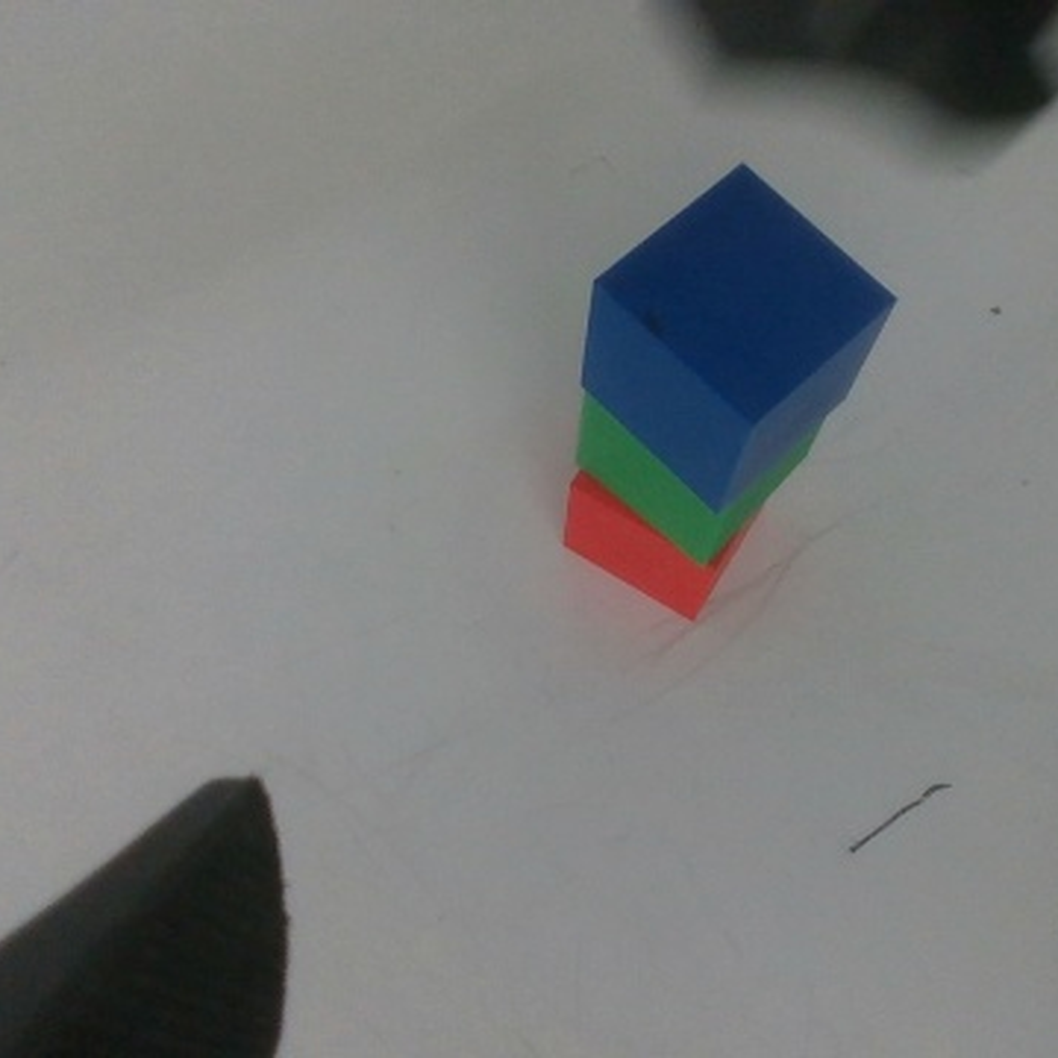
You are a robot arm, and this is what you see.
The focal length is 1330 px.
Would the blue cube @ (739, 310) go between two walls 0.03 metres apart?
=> No
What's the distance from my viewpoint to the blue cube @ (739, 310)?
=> Roughly 30.0 centimetres.
